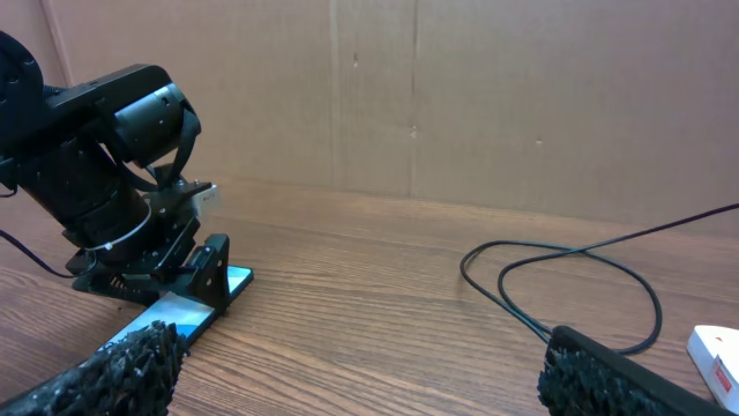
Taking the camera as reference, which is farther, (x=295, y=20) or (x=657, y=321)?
(x=295, y=20)

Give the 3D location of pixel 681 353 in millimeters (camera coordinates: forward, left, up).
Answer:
(323, -275, -128)

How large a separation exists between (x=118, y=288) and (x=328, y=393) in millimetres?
231

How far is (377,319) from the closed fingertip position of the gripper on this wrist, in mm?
294

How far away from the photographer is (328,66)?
62.5cm

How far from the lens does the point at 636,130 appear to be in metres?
0.503

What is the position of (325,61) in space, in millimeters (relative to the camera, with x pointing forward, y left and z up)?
(623, 68, 241)

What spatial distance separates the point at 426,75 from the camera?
1.884 feet

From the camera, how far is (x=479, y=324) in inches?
14.45

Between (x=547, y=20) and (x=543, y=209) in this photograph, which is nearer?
(x=547, y=20)

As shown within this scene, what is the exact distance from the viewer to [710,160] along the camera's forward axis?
48.7cm

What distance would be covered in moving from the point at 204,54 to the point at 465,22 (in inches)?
18.80

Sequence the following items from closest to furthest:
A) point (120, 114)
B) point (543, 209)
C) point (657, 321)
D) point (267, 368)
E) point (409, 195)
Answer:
point (120, 114), point (267, 368), point (657, 321), point (543, 209), point (409, 195)

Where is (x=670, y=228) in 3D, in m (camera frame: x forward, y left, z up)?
(0.524, -0.430, -0.031)

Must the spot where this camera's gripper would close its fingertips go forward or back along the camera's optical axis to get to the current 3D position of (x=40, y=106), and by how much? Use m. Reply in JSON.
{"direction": "forward", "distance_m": 0.142}

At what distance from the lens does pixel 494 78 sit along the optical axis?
0.541 meters

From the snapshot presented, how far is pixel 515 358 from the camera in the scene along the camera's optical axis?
1.067 ft

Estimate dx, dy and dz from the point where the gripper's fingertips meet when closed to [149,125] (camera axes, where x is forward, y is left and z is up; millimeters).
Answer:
(192, 167, 97)

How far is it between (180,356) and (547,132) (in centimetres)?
56.4

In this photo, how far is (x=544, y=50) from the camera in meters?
0.506

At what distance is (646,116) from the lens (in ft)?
1.617

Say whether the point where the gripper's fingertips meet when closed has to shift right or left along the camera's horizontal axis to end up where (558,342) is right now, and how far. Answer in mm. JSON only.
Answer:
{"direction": "right", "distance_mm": 47}

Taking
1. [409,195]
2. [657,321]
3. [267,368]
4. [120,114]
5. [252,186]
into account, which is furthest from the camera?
[252,186]

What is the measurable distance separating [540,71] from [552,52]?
2.6 centimetres

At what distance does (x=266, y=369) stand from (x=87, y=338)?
193 mm

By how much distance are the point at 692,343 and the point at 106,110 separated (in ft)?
1.657

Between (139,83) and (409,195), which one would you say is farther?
(409,195)
